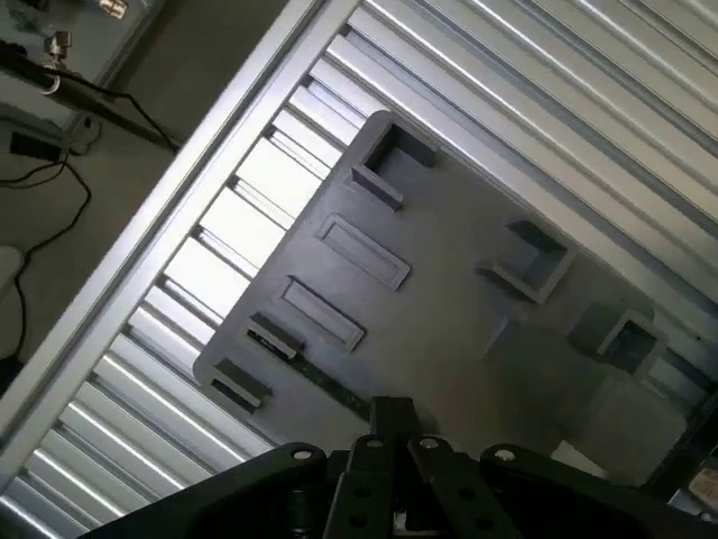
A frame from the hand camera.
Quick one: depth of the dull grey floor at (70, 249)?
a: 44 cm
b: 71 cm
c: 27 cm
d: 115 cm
d
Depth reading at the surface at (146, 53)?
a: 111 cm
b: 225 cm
a
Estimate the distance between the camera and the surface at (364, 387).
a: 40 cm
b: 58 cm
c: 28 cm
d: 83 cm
c
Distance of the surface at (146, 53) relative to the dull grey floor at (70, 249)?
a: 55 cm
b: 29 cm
a
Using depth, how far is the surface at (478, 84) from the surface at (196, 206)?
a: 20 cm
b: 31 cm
a
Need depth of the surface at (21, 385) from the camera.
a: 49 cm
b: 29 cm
b
